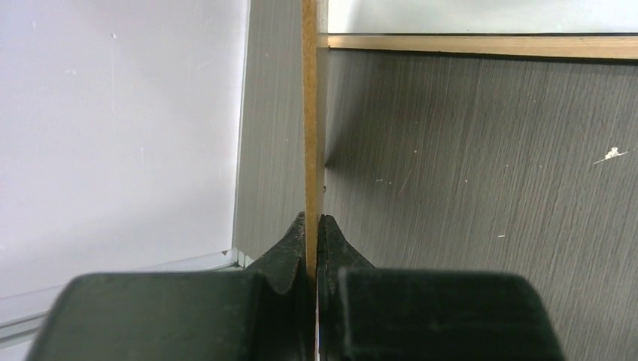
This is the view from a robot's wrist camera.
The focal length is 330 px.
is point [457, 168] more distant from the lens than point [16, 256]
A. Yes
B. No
B.
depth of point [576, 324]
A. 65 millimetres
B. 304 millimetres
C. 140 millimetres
B.
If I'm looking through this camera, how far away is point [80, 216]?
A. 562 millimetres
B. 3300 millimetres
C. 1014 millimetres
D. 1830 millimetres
A.
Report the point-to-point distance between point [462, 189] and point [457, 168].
24 millimetres
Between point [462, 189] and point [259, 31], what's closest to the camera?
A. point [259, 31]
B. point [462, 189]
B.
